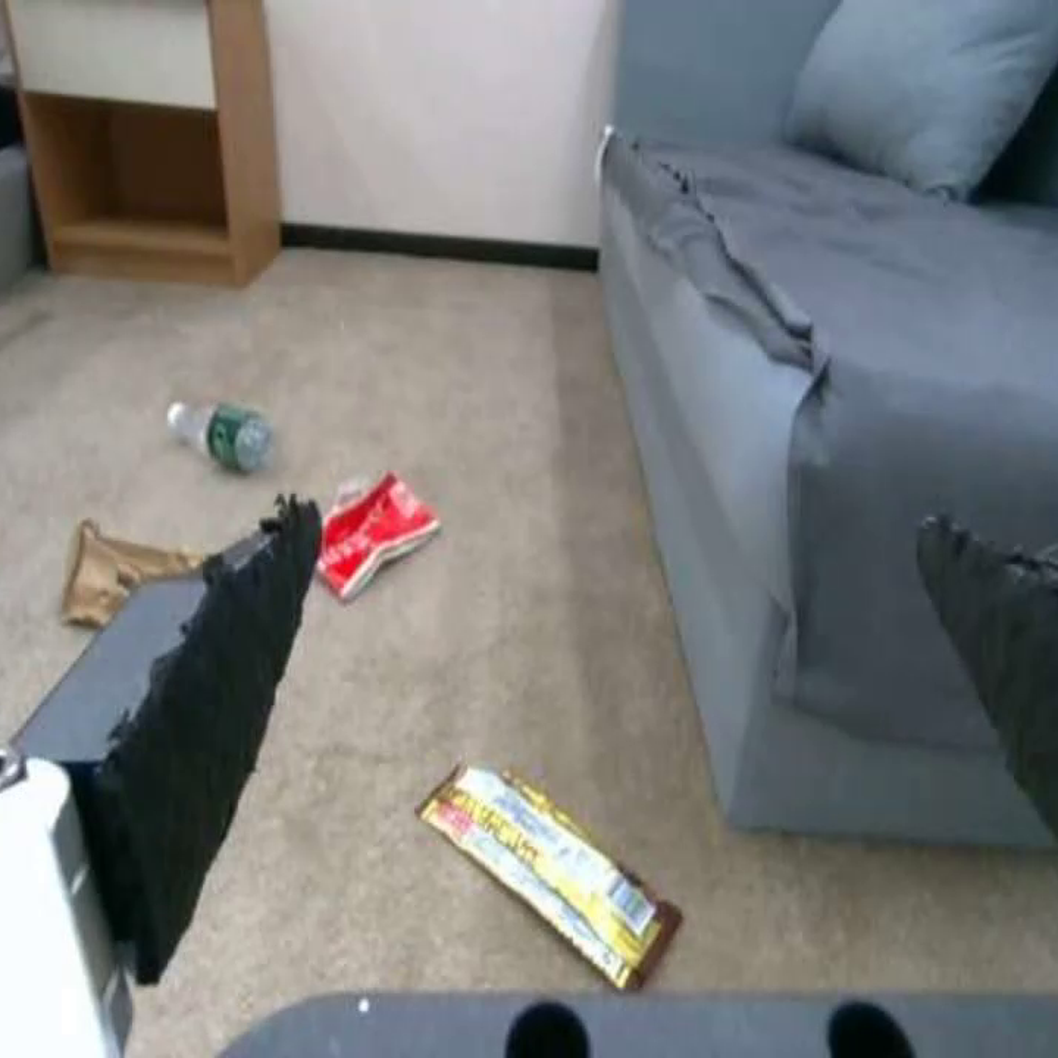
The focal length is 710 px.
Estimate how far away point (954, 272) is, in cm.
66.3
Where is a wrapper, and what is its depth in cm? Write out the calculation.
Pixel: (550, 870)
Edge pixels: (449, 778), (653, 954)
Size in the image = sqrt((653 - 449)^2 + (954 - 778)^2) = 269 px
Physical size: about 20.0 cm
Depth = focal length * physical size / size in the image = 710 * 20.0 / 269 = 52.8 cm
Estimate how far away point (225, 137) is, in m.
1.458
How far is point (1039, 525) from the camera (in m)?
0.430
